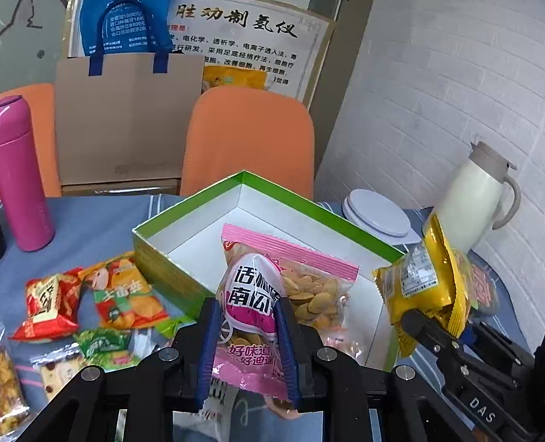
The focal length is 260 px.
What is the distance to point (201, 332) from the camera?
85mm

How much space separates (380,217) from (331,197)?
661 mm

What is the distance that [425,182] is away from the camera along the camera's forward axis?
26.17 inches

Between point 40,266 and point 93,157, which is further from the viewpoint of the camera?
point 93,157

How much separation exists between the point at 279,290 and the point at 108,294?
199mm

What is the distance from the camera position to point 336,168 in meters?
1.074

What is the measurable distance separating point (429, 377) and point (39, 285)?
46.5 centimetres

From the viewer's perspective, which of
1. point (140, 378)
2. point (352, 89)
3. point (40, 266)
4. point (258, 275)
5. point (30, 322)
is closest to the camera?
point (140, 378)

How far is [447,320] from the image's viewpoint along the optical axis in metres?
0.145

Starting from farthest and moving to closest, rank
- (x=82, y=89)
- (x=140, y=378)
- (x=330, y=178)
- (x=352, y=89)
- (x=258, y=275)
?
(x=330, y=178) → (x=352, y=89) → (x=82, y=89) → (x=258, y=275) → (x=140, y=378)

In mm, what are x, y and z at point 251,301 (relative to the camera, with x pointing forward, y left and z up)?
(110, 9, -35)

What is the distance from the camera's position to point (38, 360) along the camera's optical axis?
0.137m

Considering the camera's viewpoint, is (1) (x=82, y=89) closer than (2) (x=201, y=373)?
No

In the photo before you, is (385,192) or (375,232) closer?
(375,232)

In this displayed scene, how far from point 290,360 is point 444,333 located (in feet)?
0.435

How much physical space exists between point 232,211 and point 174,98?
16.91 inches

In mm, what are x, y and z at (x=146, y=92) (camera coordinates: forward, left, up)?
(579, 323, 347)

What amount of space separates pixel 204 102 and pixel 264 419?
25.33 inches

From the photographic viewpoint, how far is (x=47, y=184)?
572 mm

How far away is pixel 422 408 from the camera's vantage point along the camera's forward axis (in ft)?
0.166

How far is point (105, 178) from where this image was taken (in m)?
0.653

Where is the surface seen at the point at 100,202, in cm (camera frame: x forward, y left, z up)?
(35.2, 27.0, 3.3)

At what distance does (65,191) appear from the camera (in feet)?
1.999
